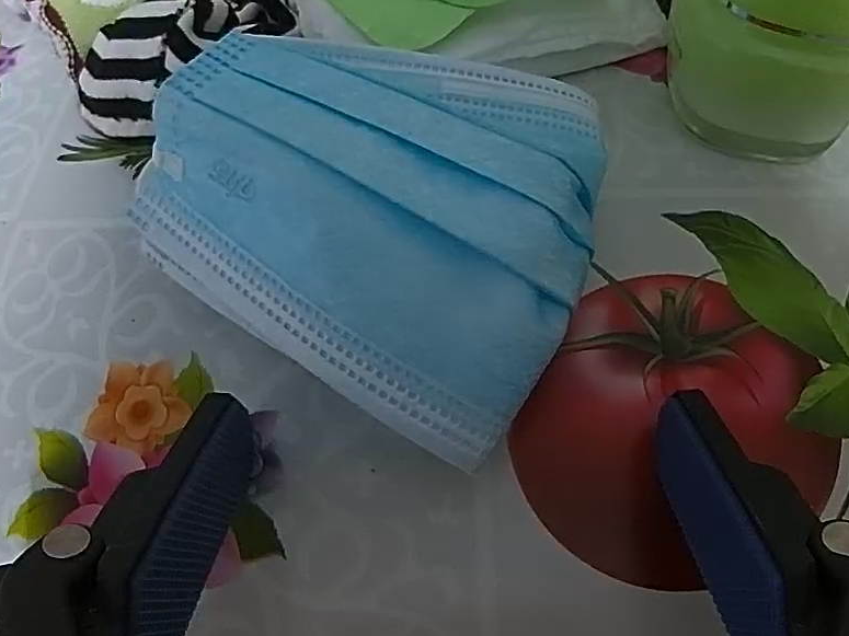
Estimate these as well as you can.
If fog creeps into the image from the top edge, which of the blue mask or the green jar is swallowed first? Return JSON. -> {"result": "the green jar"}
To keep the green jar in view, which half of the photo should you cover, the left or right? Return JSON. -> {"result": "left"}
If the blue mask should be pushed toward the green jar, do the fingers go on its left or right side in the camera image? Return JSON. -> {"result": "left"}
